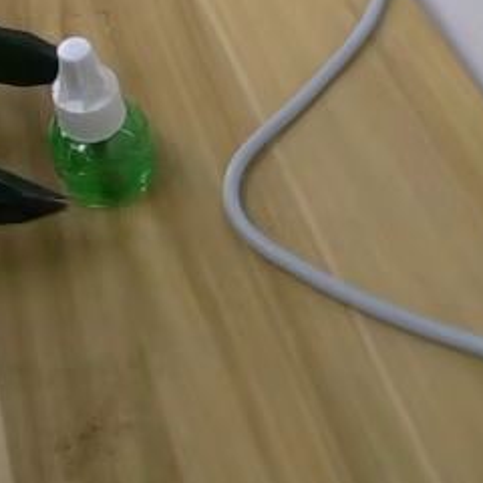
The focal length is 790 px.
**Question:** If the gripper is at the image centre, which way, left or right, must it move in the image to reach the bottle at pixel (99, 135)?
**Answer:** left

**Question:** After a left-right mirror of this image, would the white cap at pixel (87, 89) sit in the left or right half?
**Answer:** right

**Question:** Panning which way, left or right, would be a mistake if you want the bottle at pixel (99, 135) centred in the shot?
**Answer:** right

